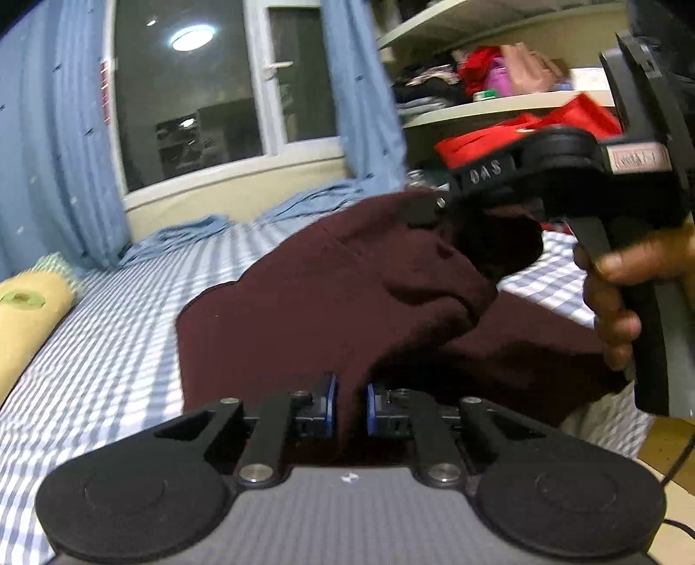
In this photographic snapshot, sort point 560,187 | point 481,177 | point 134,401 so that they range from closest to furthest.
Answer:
point 560,187 → point 481,177 → point 134,401

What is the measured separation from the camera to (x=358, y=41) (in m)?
1.168

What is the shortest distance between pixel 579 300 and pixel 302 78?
1.676 m

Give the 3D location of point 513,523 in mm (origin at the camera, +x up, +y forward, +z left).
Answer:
(-38, 41, -28)

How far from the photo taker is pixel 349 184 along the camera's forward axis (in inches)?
56.28

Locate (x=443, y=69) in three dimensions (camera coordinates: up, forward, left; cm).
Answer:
(98.5, 107.3, -39.1)

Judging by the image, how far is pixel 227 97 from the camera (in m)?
1.333

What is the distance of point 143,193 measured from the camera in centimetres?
121.7

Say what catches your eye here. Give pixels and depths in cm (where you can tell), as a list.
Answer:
- blue-and-white checked bedsheet (100, 348): 46.1 cm
- maroon garment (330, 296)

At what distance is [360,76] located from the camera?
4.082ft

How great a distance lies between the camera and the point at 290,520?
46 millimetres

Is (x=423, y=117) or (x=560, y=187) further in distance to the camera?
(x=423, y=117)

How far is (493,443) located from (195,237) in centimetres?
140.9

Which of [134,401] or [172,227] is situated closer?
[134,401]

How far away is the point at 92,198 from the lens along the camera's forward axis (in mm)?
969

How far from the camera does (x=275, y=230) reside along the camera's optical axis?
110.6 centimetres

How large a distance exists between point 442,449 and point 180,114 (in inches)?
70.23

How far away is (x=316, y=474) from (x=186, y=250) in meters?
1.282
